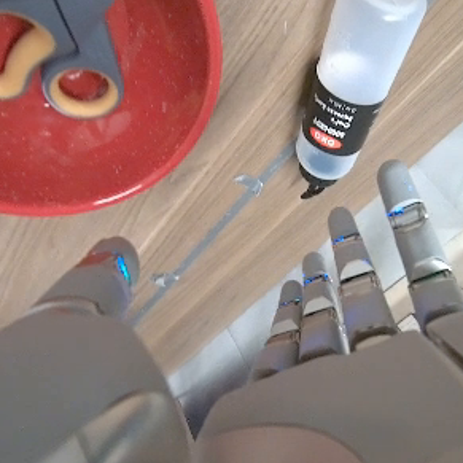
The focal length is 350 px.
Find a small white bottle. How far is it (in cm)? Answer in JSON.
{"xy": [350, 72], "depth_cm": 25.5}
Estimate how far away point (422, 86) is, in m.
0.397
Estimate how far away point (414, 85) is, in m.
0.389
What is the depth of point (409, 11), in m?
0.229
